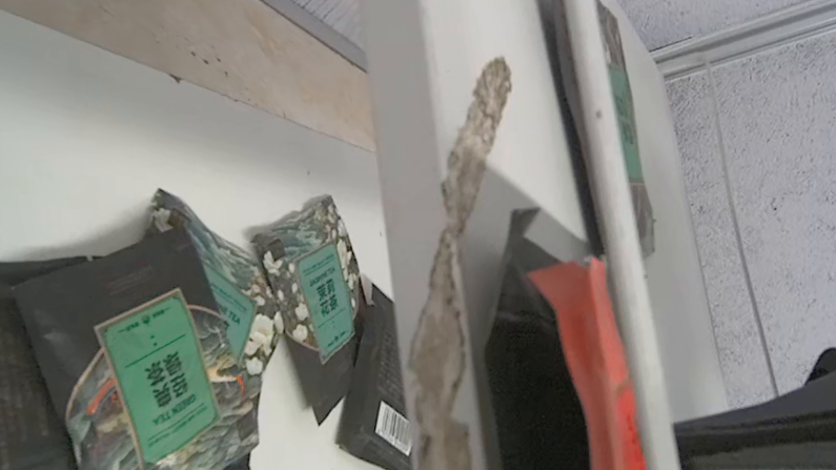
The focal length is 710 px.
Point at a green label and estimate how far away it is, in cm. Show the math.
Pixel: (147, 342)
Endpoints: (139, 308), (186, 443)
Apparent size = √((186 − 139)² + (443 − 308)²) = 143 px
True size ≈ 4.8 cm
Depth = focal length × true size ÷ apparent size = 710 × 4.8 ÷ 143 = 23.8 cm
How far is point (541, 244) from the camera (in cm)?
13.3
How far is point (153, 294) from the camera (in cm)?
25.1
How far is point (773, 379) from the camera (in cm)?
79.1
